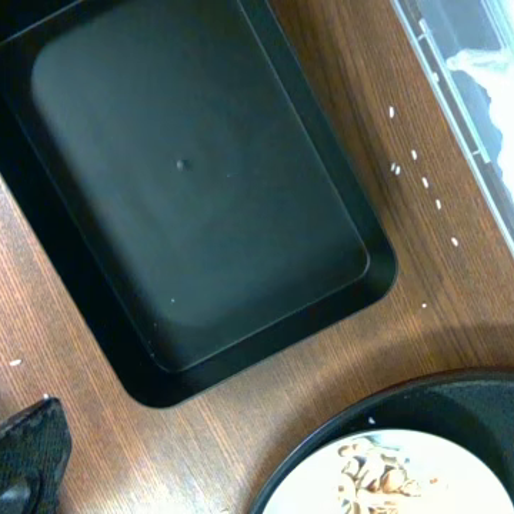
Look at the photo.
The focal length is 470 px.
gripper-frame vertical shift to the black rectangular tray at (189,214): Down by 4 cm.
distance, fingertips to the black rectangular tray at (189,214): 24 cm.
